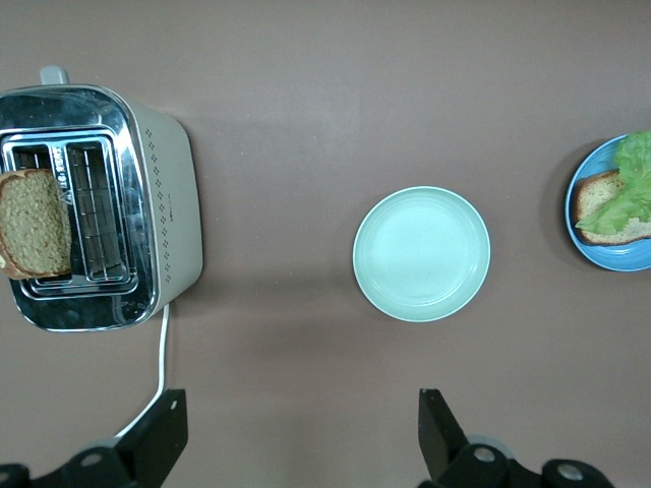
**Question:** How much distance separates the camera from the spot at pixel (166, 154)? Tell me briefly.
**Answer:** About 45.3cm from the camera.

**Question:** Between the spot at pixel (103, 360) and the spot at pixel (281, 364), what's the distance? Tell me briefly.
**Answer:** Close to 27.5cm.

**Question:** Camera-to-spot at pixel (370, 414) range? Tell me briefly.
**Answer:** Looks like 62.5cm.

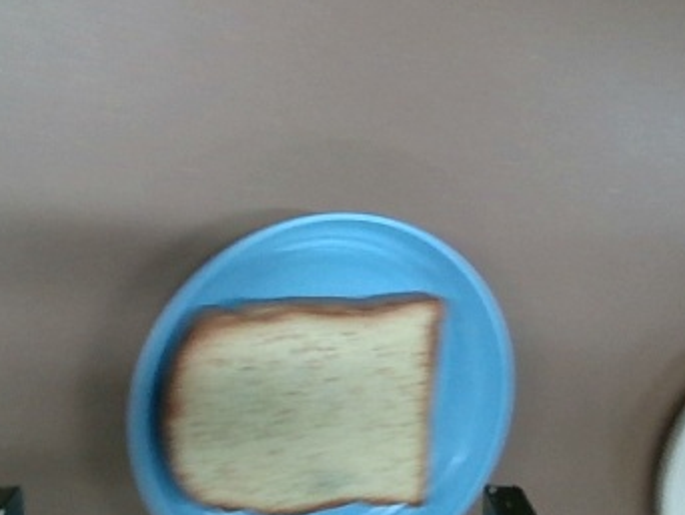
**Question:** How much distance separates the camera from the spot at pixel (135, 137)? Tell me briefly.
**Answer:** About 36.3cm from the camera.

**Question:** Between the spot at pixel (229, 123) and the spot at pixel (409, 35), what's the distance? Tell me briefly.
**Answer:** Close to 10.6cm.

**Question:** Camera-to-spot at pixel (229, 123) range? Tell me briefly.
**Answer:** Looks like 37.6cm.

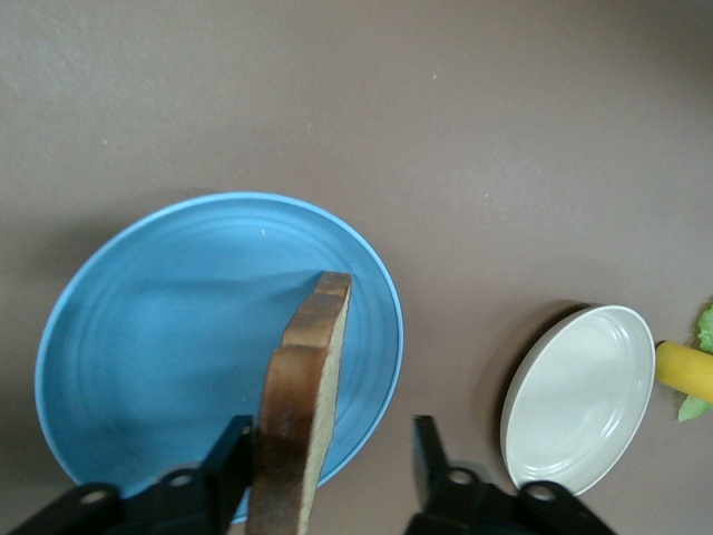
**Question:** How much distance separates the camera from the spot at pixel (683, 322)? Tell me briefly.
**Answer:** About 49.6cm from the camera.

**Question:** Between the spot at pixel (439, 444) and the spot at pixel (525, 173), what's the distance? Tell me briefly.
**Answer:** Close to 26.4cm.

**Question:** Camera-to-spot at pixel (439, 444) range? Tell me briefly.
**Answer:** Looks like 13.5cm.

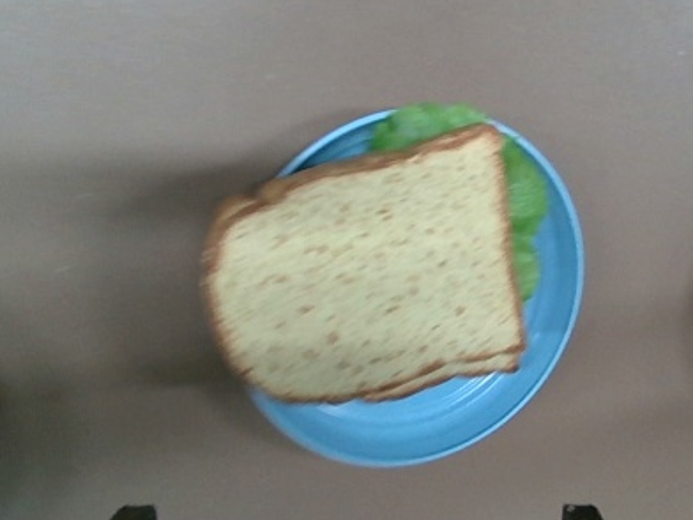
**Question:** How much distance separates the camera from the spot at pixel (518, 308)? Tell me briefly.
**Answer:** About 34.4cm from the camera.

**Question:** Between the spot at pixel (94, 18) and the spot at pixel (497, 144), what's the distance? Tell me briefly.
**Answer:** Close to 18.9cm.

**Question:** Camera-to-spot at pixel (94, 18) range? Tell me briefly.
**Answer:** Looks like 31.2cm.

